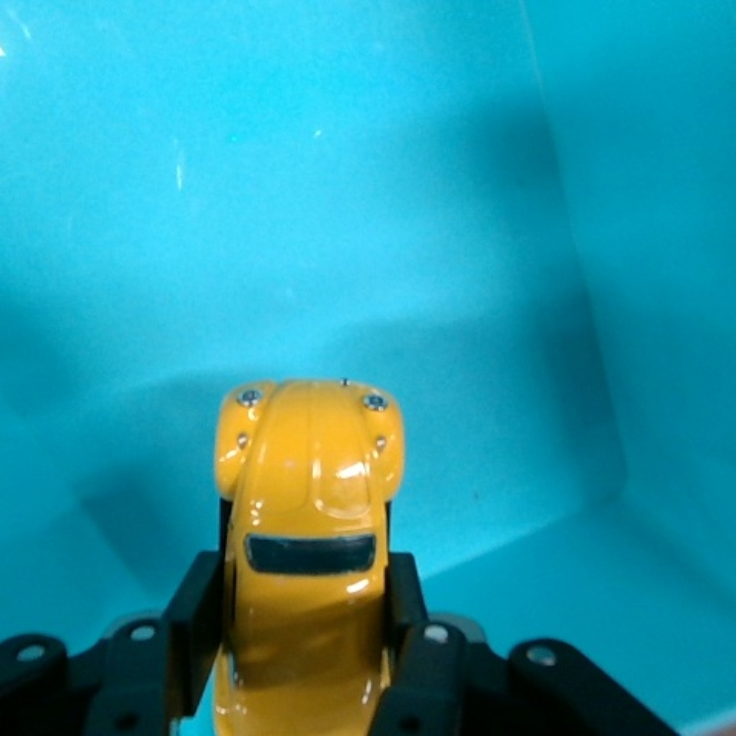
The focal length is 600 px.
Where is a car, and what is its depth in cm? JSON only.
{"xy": [310, 451], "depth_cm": 14.2}
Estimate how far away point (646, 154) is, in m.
0.174
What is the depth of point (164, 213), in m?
0.201
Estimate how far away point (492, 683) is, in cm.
10.8
